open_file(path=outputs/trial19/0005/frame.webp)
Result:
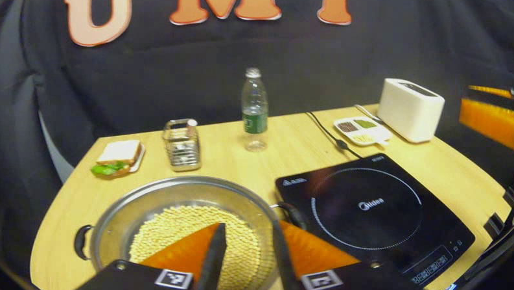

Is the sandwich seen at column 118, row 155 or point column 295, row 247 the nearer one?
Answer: Going with point column 295, row 247.
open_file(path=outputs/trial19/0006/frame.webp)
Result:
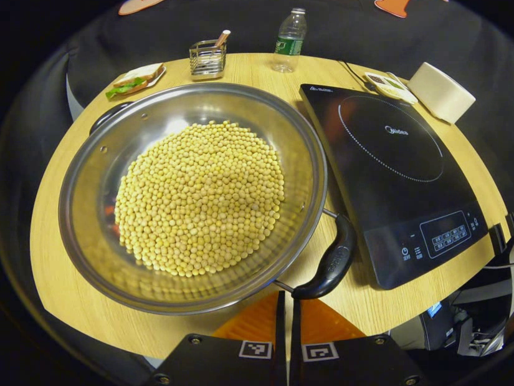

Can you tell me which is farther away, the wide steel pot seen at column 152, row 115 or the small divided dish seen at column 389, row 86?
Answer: That would be the small divided dish.
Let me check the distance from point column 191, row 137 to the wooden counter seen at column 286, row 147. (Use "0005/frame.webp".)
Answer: 9.5 inches
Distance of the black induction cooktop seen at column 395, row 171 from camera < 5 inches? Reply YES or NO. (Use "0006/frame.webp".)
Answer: NO.
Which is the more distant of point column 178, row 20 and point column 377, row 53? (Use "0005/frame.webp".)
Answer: Point column 377, row 53 is more distant.
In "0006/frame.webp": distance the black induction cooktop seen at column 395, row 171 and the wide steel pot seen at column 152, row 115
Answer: approx 12.6 inches
